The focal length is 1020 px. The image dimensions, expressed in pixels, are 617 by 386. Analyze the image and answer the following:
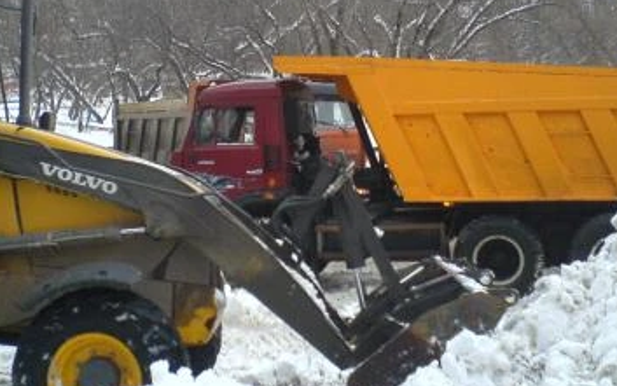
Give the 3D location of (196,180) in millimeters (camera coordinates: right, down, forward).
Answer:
(-652, -71, 5923)

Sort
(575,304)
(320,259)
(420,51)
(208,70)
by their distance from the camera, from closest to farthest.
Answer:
(575,304), (320,259), (420,51), (208,70)

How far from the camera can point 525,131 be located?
1058cm

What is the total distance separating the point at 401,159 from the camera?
34.5 feet

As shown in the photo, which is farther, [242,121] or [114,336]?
[242,121]

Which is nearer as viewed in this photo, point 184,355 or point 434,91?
point 184,355

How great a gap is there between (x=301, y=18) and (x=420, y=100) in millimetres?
14678

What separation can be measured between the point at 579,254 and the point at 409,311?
5336 millimetres

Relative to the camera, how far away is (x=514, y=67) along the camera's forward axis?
10653 mm

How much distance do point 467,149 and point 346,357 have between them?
5.25 metres

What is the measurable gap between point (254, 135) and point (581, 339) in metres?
7.20

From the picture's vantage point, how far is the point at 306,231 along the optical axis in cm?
690

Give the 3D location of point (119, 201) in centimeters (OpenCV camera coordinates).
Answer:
(-103, 5, 554)

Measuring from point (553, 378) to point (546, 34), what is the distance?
938 inches

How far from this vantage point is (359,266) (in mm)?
6377

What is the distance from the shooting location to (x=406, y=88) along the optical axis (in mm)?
10553

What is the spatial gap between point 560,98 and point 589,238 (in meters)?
1.49

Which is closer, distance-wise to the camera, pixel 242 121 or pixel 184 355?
pixel 184 355

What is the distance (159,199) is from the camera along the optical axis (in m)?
5.54

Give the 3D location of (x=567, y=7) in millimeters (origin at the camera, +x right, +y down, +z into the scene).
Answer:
(6087, -4366, 24235)

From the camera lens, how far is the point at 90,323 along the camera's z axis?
5.20 m

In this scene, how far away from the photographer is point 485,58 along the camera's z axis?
29124 millimetres

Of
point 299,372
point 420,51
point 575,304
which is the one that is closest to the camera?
point 575,304
